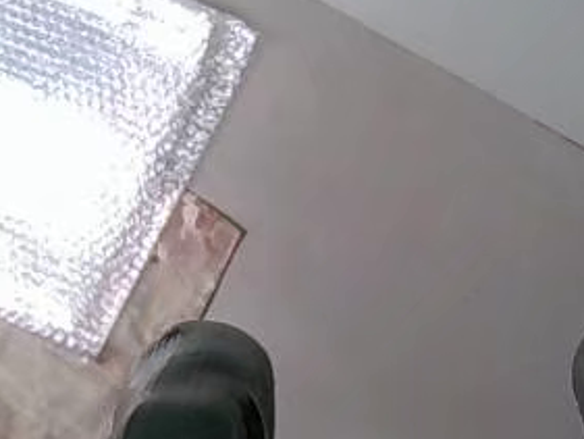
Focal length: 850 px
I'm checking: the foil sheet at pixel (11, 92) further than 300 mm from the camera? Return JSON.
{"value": true}
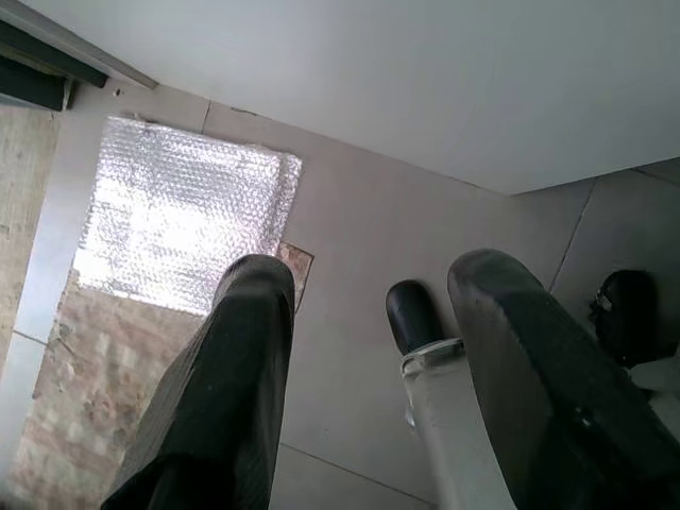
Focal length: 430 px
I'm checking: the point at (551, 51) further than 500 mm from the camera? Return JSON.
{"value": false}
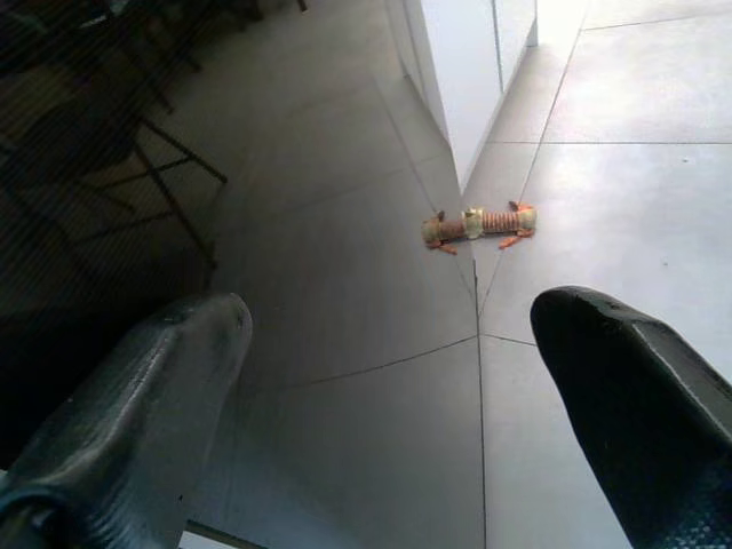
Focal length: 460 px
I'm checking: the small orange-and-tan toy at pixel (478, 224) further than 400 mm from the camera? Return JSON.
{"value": true}
